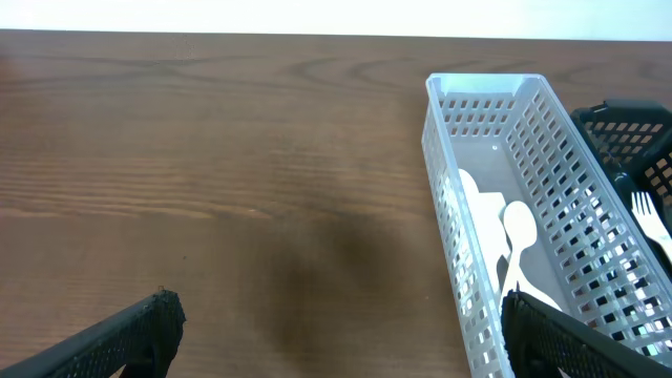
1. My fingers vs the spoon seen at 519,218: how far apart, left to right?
right: 0.190m
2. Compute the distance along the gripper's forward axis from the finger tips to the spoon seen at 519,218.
0.235m
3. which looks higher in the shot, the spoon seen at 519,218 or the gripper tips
the spoon seen at 519,218
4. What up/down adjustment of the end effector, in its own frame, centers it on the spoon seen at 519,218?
down: 0.111m
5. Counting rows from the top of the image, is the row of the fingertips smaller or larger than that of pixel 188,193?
larger
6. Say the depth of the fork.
0.353m
